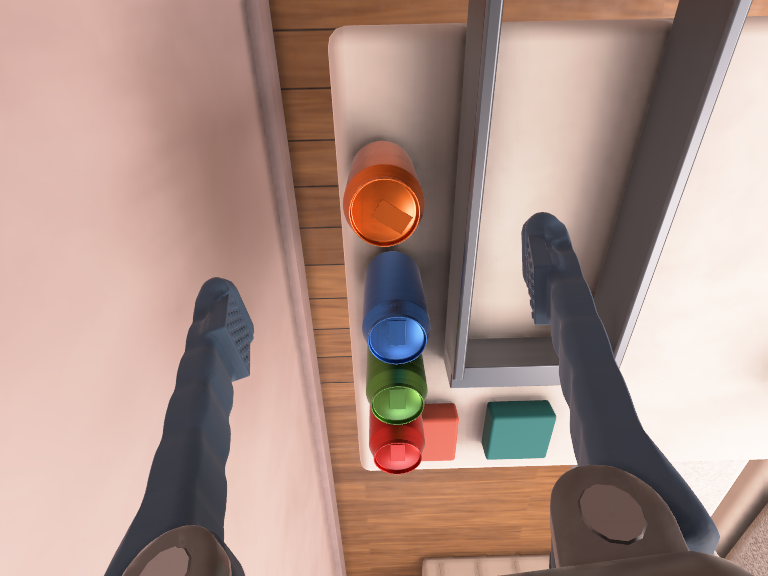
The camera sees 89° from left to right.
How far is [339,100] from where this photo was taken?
1.078ft

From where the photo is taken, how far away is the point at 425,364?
470 millimetres

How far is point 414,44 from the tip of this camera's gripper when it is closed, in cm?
23.0

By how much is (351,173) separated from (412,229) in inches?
2.49

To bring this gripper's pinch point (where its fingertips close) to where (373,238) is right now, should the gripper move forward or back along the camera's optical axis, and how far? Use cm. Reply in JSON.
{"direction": "forward", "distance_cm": 8.7}

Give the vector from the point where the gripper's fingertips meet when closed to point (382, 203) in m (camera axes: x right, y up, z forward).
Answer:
(0.001, 0.049, 0.074)

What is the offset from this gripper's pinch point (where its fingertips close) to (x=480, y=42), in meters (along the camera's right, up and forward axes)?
(0.067, 0.160, 0.086)

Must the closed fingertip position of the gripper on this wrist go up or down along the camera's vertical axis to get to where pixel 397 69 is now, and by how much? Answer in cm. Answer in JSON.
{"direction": "up", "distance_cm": 17.2}

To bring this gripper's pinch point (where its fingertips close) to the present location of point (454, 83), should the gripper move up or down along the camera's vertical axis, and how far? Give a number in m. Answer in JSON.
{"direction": "up", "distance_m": 0.164}

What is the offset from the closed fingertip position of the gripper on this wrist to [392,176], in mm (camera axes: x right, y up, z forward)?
(7, 65, 68)

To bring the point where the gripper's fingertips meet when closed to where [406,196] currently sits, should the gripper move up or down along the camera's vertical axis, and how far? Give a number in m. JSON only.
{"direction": "up", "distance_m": 0.053}

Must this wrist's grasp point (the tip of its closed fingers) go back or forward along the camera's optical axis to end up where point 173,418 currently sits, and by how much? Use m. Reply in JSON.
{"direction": "back", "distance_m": 0.070}

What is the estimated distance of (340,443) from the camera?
1.72 metres

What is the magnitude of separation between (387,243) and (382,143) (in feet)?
0.34

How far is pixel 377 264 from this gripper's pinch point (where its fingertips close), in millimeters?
191

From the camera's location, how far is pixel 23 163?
0.32 metres

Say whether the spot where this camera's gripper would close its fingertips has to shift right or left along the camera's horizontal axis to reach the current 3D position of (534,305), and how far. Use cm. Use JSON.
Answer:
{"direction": "right", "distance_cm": 5.6}

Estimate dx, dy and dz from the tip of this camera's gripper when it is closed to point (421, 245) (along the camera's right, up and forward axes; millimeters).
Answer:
(40, 38, 216)

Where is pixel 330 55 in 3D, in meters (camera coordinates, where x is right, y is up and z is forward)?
(-0.043, 0.189, 0.317)

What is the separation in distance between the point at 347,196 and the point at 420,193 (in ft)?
0.16
